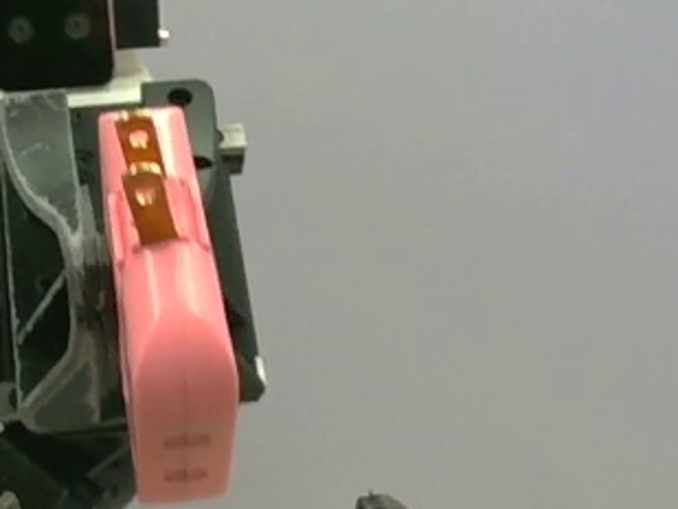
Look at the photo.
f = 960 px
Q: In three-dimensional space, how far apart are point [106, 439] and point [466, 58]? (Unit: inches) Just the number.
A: 15.2
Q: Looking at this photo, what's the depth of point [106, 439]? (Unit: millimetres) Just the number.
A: 372
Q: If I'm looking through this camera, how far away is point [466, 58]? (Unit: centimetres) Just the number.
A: 65.0
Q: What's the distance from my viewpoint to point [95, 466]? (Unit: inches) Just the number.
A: 14.2
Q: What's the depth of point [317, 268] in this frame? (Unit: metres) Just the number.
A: 0.683
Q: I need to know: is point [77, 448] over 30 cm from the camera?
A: yep
